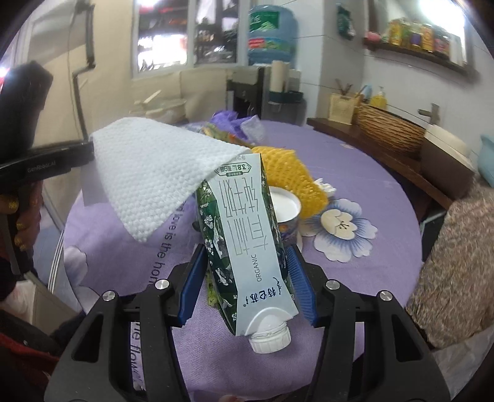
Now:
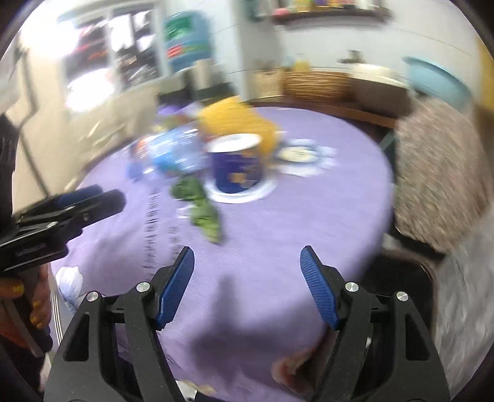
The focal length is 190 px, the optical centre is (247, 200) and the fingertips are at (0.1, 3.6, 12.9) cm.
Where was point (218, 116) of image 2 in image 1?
[272, 161]
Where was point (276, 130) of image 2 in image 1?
[324, 200]
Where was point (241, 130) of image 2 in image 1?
[289, 188]
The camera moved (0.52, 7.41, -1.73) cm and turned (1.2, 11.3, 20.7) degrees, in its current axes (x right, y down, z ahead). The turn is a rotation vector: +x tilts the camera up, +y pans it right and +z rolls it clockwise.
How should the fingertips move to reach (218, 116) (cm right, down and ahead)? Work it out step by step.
Same point in image 1: (272, 161)
Lens distortion: too large to triangulate
Depth ≈ 22.3 cm
Right of the camera ≈ -3.7 cm
Down from the camera ≈ -10.7 cm
Offset = (right, down, depth) − fingertips = (-3.7, -10.7, 22.3) − (0.1, 3.6, 12.9) = (-3.8, -14.3, 9.4) cm
Is that point where the fingertips would close? no
